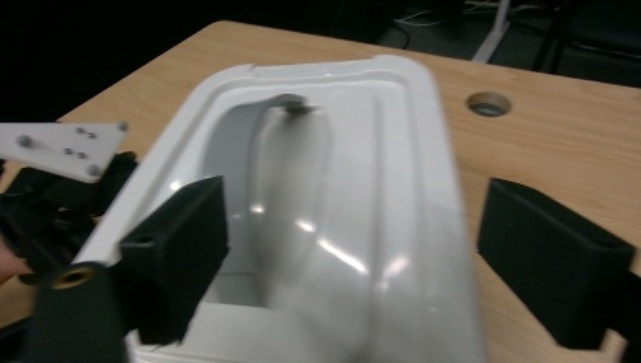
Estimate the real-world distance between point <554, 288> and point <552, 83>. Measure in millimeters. Roughly 413 millimeters.
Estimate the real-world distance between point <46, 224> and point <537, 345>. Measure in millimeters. Roughly 332 millimeters.
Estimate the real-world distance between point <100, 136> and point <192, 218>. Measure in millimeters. Roughly 189 millimeters.
